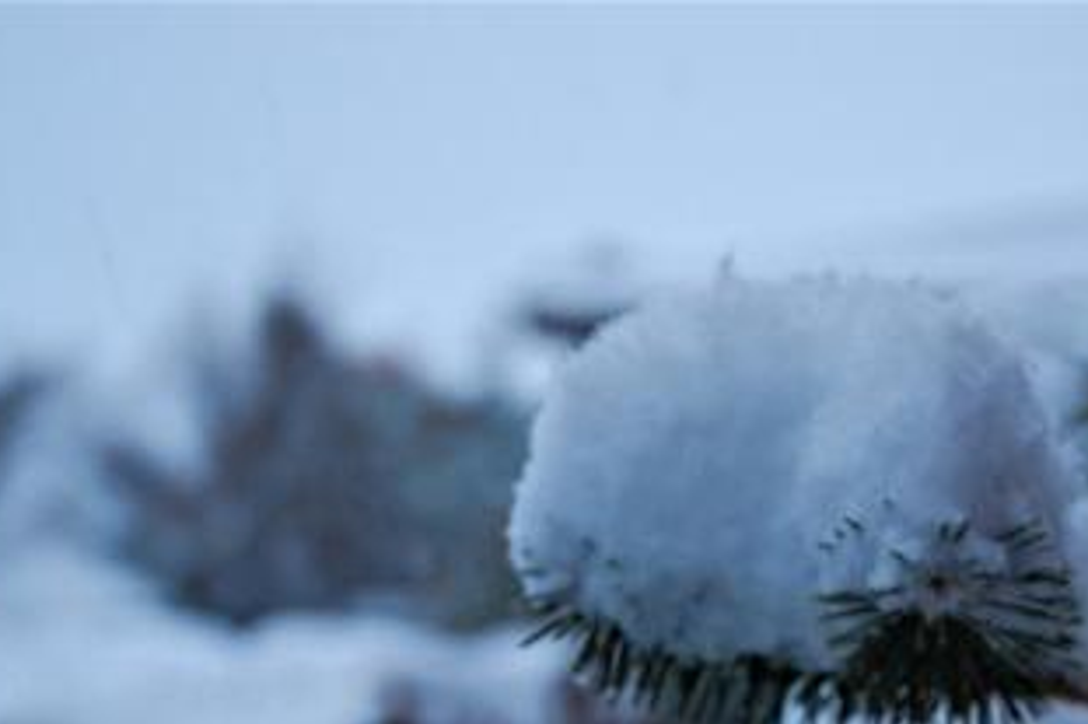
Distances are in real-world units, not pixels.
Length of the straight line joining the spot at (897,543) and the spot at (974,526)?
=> 2.0 centimeters
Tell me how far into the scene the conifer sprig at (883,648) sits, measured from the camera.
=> 43.8 centimeters
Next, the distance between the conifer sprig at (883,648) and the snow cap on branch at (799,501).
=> 4.0 centimeters
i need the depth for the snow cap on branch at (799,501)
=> 45.2 centimeters
